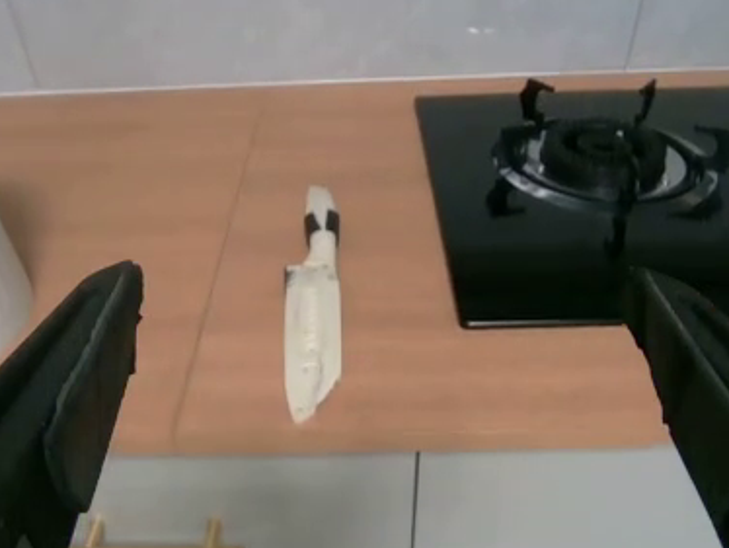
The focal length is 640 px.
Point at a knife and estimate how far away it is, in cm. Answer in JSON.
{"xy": [312, 289], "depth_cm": 44.8}
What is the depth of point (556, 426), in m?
0.380
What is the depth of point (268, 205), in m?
0.563
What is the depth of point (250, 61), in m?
0.864
